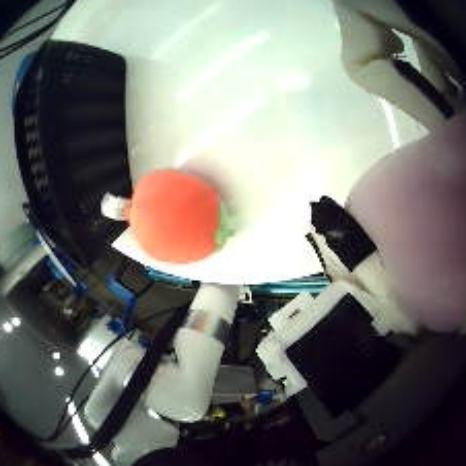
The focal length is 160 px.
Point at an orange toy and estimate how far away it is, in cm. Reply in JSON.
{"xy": [176, 207], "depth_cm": 14.0}
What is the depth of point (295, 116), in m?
0.13
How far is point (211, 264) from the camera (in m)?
0.29
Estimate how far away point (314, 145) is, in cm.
13.9
